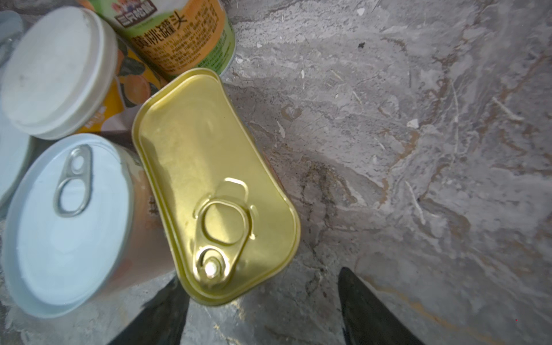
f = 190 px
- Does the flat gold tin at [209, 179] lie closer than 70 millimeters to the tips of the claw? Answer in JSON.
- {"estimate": true}
